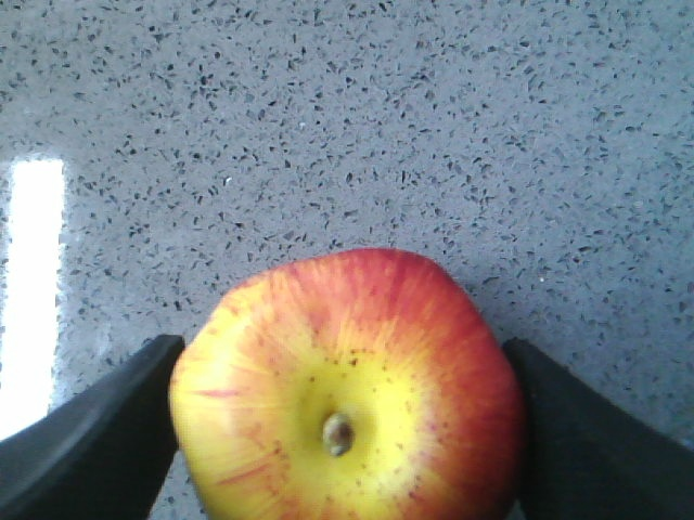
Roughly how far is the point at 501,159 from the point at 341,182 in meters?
0.050

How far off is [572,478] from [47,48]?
0.180m

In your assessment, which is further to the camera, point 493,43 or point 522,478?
point 493,43

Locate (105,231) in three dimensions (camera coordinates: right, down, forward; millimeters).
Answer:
(-70, -3, 157)

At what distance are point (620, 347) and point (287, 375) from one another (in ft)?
0.359

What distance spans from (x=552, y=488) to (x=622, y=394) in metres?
0.076

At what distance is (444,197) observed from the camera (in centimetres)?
16.1

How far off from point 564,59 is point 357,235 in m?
0.087

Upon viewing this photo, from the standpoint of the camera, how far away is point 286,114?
0.539 ft

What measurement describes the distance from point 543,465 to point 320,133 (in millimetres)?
109

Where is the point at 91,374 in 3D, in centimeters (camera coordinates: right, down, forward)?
(-7.0, 3.6, 14.9)

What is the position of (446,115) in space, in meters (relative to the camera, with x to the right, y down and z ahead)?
(0.031, -0.040, 0.166)

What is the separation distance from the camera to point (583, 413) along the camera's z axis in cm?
9.0

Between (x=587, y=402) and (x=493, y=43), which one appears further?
(x=493, y=43)

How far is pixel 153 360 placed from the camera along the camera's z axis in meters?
0.105

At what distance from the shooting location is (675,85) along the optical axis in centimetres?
16.9

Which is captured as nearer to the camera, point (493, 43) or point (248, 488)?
point (248, 488)

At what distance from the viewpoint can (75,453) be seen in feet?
0.269

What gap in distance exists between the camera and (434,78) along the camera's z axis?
168 millimetres

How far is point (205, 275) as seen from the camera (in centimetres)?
15.5

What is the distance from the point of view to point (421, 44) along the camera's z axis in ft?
0.556
